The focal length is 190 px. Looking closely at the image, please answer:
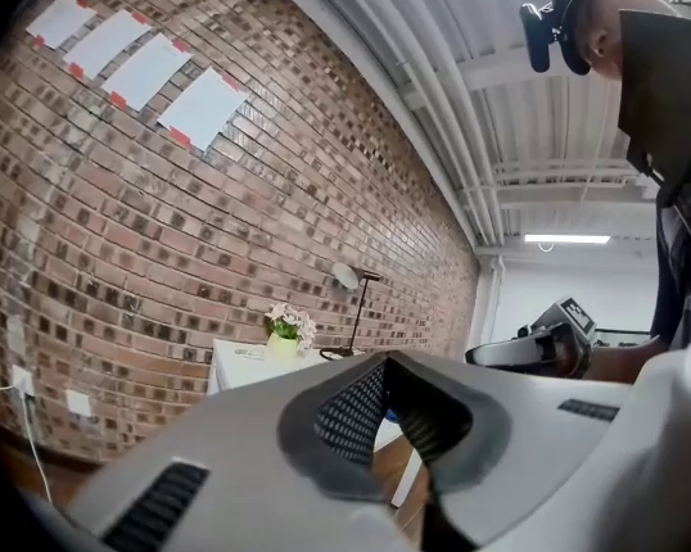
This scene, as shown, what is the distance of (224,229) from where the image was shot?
2.126 ft

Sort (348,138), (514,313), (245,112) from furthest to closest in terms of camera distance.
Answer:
(514,313) → (348,138) → (245,112)

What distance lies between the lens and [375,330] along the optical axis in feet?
4.263

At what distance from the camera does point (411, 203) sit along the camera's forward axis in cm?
140.0

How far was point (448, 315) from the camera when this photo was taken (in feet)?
7.626

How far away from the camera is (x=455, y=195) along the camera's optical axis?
2.030 meters

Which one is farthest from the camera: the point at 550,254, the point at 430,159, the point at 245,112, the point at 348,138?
the point at 550,254

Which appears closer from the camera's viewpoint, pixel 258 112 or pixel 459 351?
pixel 258 112

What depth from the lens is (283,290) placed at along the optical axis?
83.9 cm

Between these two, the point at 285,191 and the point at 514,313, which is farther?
the point at 514,313

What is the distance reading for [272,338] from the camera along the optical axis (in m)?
0.767

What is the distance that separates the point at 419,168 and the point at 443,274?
1202 mm

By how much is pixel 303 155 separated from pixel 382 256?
75.4cm

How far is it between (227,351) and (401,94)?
1968mm

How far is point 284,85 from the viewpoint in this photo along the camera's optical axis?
2.069 ft

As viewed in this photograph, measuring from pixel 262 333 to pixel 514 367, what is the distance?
33.43 inches

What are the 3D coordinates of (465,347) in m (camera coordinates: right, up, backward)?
(2.249, -1.455, -3.219)

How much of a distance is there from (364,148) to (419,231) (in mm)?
846

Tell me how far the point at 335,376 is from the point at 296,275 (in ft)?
2.680

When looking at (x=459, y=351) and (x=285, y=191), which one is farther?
(x=459, y=351)

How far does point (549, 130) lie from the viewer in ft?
2.810

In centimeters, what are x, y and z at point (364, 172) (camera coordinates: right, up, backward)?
(9.3, 60.1, -102.8)

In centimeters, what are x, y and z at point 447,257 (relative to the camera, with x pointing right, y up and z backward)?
(118.8, 20.4, -205.1)
